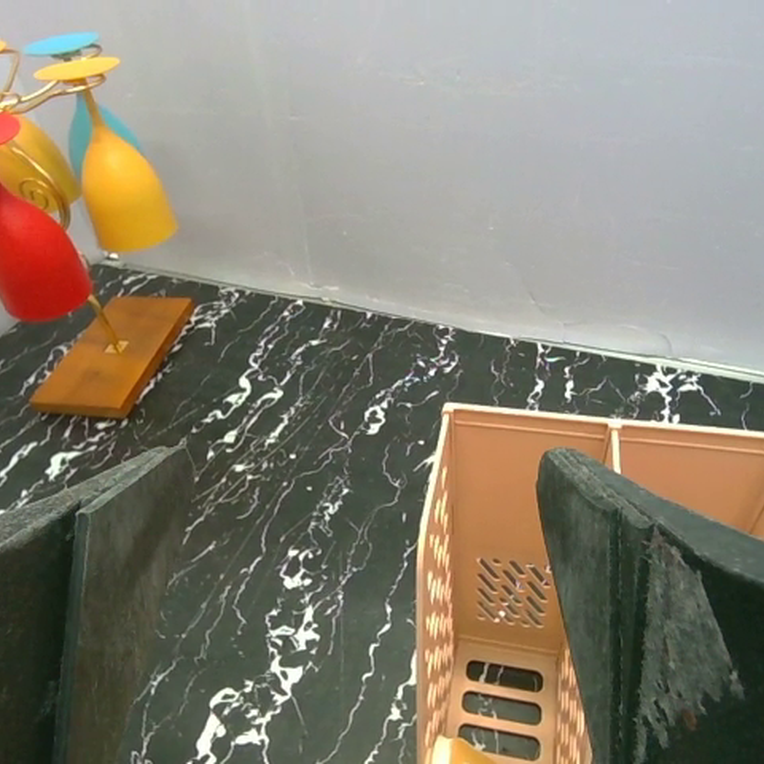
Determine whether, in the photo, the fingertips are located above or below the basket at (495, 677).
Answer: Above.
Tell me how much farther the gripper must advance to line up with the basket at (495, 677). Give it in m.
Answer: Roughly 0.05 metres.
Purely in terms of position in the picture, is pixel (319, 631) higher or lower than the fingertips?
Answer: Lower.
